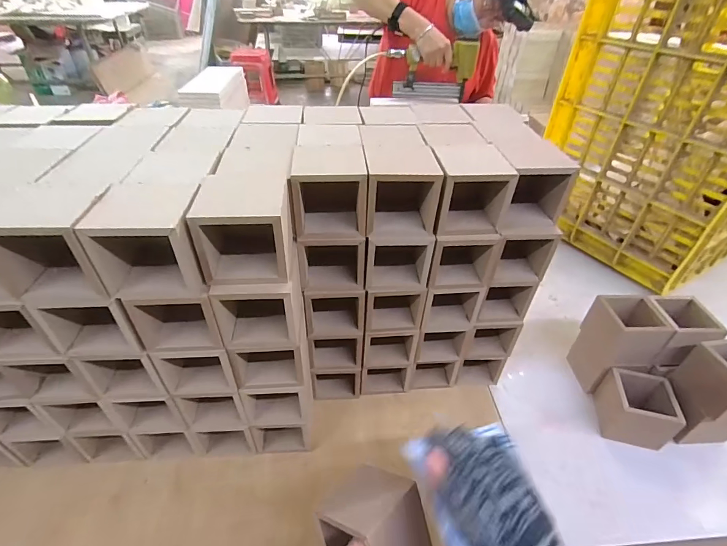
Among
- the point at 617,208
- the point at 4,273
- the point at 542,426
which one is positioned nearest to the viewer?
the point at 4,273

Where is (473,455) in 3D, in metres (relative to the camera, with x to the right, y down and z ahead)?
(0.081, 0.135, 0.280)

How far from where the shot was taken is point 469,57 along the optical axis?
1033 millimetres

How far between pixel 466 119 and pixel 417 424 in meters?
0.36

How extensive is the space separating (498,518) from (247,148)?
0.34 metres

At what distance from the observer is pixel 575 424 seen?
18.44 inches

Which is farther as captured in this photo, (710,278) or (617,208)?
(710,278)

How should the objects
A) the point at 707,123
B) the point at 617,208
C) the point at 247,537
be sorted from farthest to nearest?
the point at 617,208, the point at 707,123, the point at 247,537

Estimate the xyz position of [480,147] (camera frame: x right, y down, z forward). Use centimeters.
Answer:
(10.9, -11.7, 35.5)

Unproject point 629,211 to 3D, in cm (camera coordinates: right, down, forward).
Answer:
(45.1, -10.5, 64.4)

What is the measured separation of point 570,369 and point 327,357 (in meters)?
0.33

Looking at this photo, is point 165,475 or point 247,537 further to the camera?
point 165,475

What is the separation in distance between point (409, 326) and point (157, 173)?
280 millimetres

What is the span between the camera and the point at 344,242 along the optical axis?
342mm

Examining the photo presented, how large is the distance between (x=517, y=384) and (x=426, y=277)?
0.25 metres

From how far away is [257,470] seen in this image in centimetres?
41.7

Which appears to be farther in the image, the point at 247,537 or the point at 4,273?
the point at 247,537

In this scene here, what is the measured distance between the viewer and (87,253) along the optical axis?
248mm

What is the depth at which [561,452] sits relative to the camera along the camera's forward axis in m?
0.45

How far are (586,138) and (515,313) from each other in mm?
414

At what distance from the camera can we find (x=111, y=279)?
0.878 ft

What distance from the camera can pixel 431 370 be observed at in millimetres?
512

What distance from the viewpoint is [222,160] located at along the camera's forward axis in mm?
321
